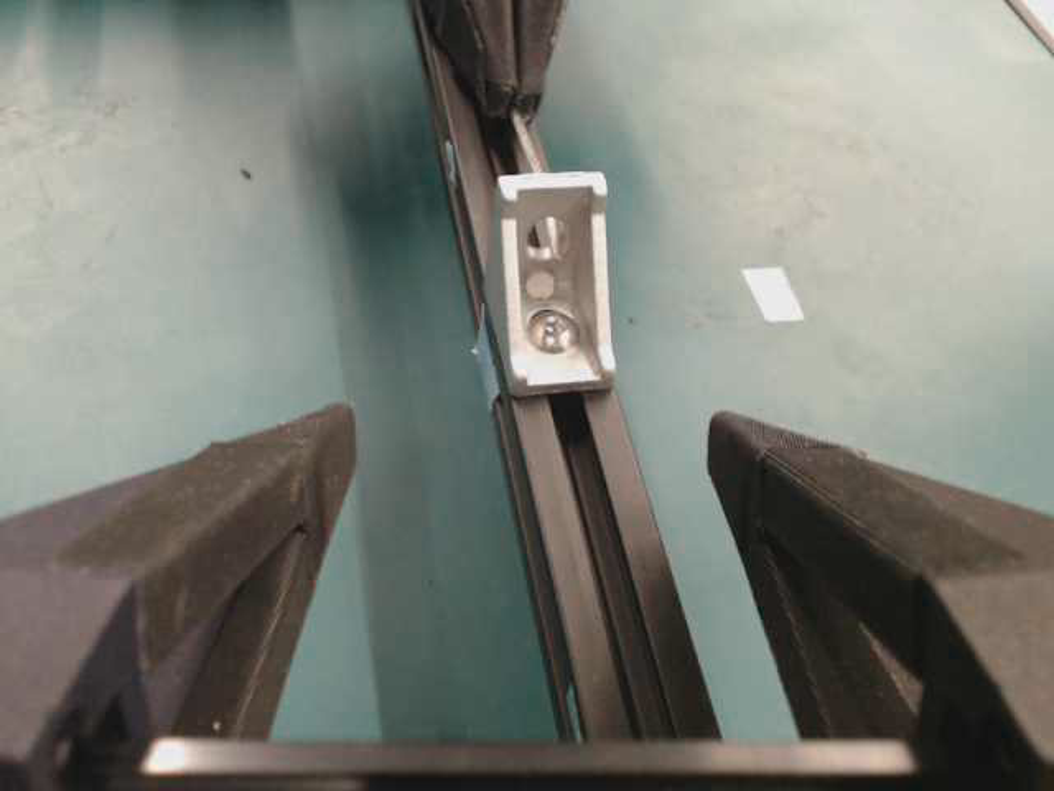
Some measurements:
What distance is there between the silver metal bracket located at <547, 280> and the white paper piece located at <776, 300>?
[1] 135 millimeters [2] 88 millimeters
2
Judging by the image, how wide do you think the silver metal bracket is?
22 millimeters.
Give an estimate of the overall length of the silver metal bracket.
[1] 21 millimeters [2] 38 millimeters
2
